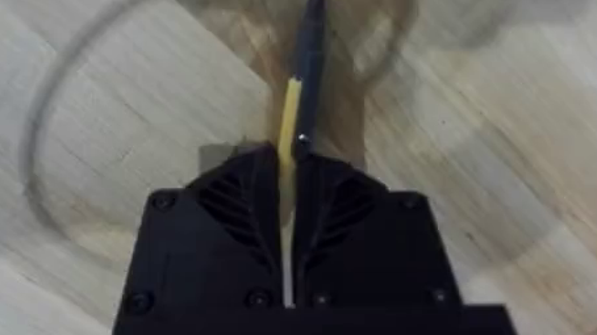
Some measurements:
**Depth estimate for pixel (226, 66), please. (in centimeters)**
18.0 cm.

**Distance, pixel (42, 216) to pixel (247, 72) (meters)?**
0.106 m.

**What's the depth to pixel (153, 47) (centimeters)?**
17.6 cm.

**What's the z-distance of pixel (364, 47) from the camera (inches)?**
7.1 in.

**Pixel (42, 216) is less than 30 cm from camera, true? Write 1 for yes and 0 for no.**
1

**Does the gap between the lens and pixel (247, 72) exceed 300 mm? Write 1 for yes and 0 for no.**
0

